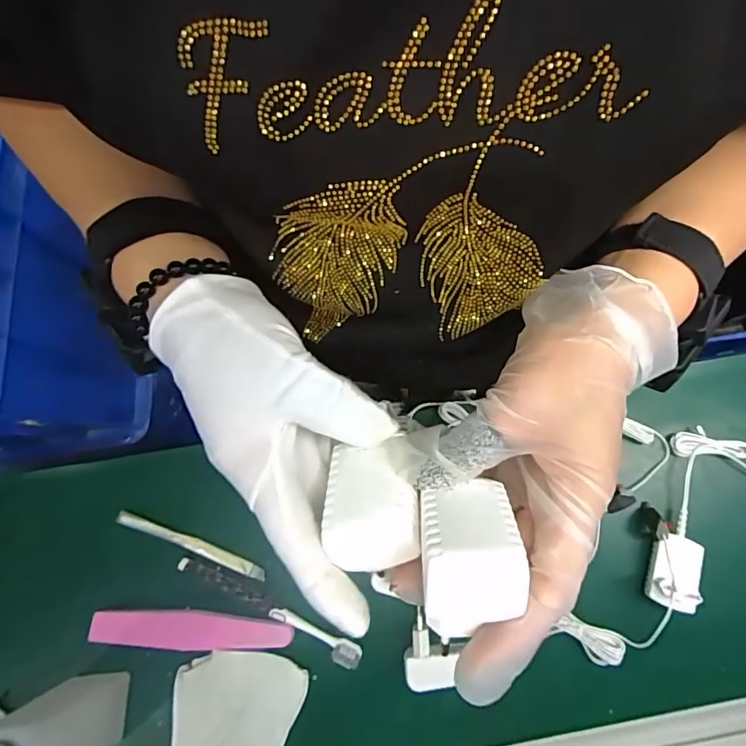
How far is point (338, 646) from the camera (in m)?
0.428
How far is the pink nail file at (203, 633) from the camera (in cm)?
43.5
